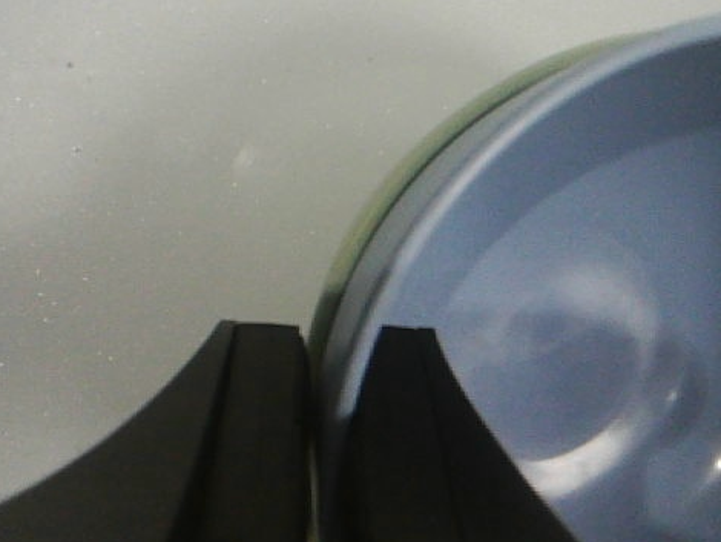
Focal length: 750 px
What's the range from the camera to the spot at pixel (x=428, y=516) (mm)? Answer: Estimated at 77 millimetres.
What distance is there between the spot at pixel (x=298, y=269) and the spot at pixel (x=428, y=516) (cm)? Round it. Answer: It comes to 10 centimetres.
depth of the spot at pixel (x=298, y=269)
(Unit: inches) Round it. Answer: 7 inches, roughly.
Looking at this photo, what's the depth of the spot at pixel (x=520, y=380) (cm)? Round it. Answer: Roughly 17 centimetres from the viewpoint.
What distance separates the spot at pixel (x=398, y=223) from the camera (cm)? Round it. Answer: Somewhere near 12 centimetres.
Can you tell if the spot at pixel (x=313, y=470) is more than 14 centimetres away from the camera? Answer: No
